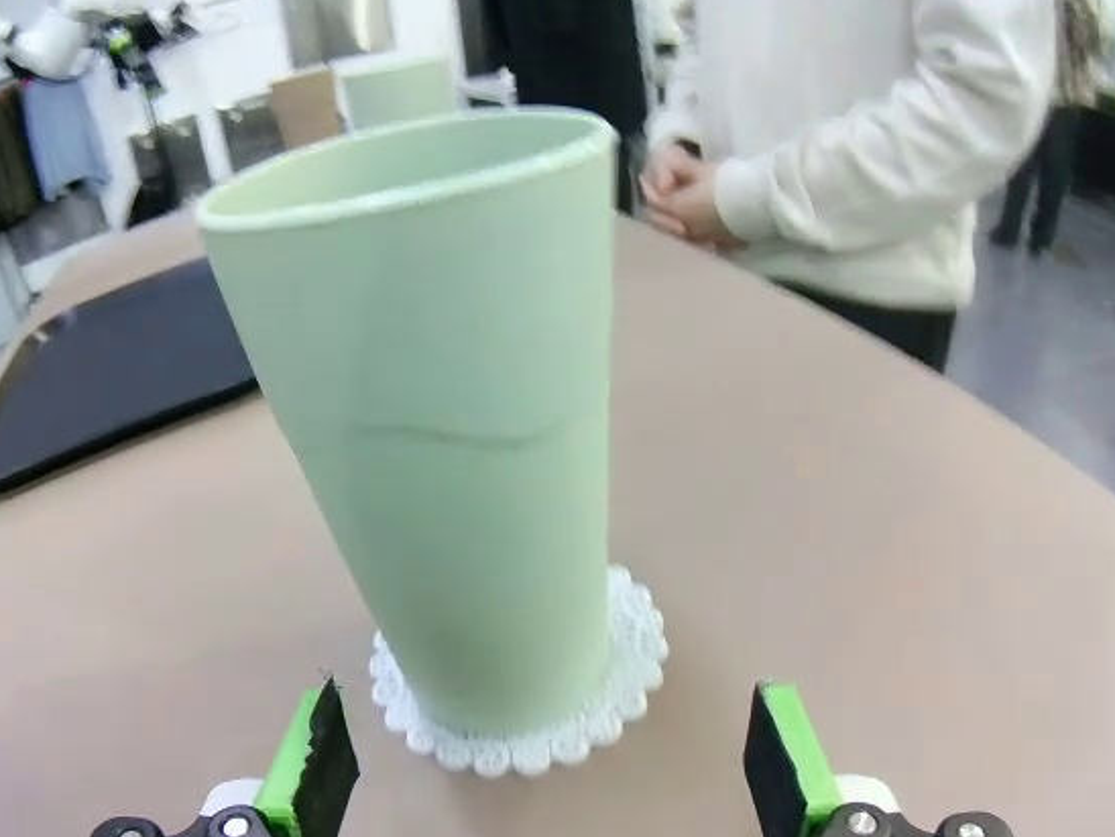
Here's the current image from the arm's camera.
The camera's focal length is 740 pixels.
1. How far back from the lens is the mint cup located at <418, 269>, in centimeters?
Approximately 11 cm
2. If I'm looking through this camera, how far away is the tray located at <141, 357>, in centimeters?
Approximately 49 cm
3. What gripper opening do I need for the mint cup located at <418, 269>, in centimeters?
Approximately 7 cm
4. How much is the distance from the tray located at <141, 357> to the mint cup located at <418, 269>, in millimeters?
Approximately 471 mm
